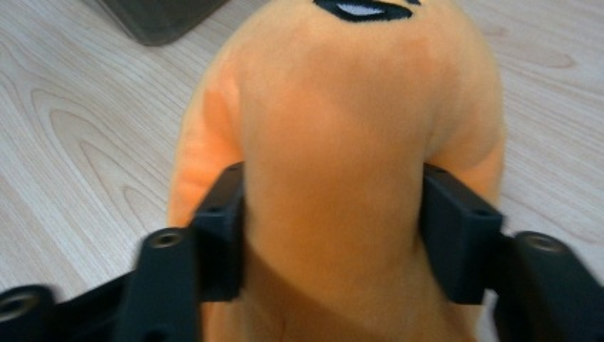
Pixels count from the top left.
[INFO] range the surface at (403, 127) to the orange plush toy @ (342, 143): 0.018 m.
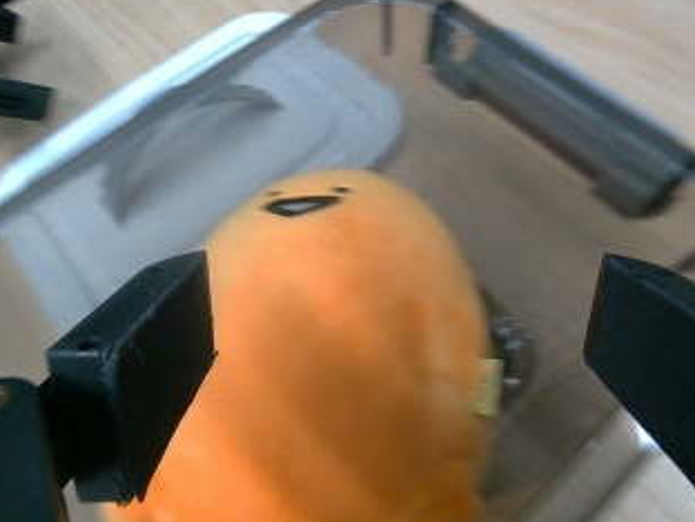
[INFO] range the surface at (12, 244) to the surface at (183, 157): 0.117 m.
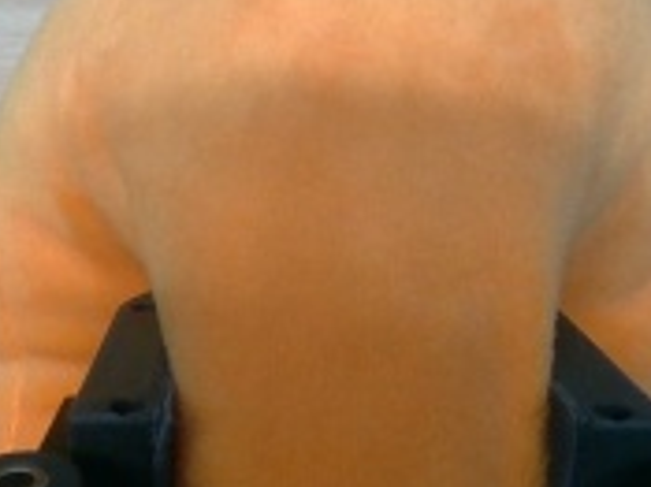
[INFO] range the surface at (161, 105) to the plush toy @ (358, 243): 0.024 m.
